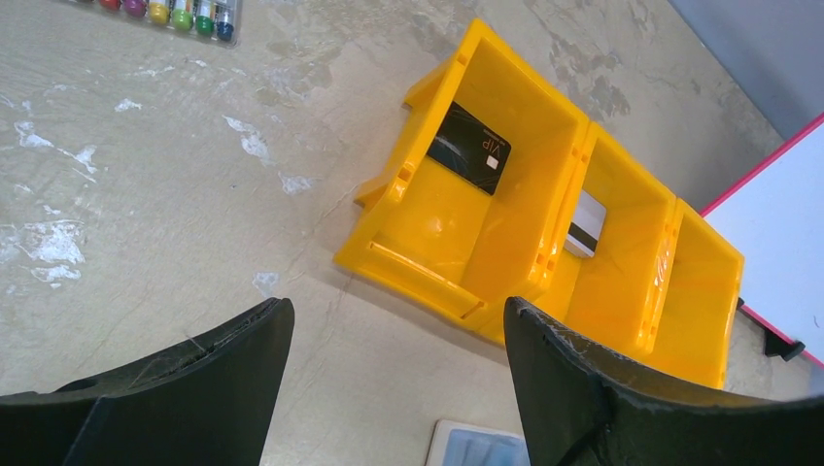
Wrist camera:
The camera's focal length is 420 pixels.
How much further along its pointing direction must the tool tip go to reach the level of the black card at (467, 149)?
0.208m

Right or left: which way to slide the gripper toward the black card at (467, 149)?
right

